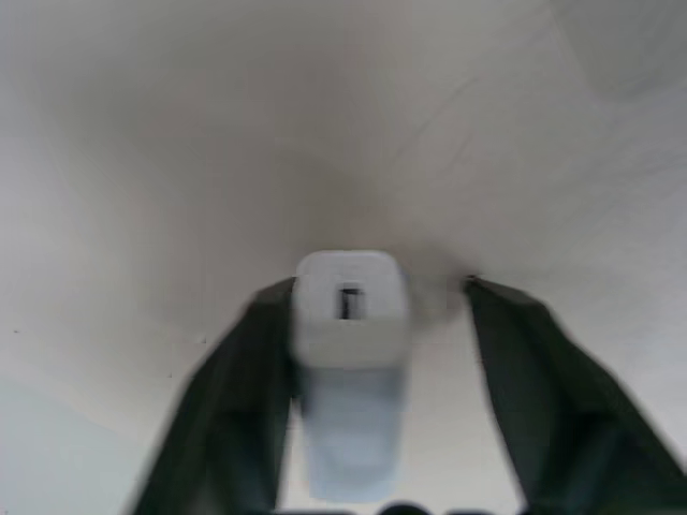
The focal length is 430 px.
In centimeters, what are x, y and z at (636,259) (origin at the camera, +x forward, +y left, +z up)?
(9.8, -6.8, 0.0)

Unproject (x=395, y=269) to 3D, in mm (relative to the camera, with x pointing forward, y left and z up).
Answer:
(96, -12, -2)

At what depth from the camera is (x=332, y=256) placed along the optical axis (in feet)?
0.32

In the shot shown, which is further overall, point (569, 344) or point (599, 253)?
point (599, 253)

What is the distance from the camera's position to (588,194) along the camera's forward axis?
91 mm

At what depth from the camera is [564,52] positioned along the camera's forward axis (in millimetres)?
76

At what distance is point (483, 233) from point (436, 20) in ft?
0.15

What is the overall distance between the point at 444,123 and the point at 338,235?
3.3cm

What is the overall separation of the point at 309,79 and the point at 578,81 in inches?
2.00

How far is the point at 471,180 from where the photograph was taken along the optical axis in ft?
0.30

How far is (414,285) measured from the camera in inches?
4.11

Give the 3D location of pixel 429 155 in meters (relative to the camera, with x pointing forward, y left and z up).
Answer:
(0.088, -0.018, 0.022)

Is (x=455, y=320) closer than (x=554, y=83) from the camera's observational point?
No

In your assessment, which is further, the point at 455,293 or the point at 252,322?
the point at 455,293

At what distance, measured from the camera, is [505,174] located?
8.9 centimetres

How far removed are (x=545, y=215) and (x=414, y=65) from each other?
0.143ft

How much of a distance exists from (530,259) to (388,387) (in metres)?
0.05

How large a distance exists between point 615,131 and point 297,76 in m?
0.06

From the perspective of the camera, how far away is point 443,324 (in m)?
0.11

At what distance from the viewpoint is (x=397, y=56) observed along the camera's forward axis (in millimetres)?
78

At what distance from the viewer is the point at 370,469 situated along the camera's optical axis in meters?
0.09
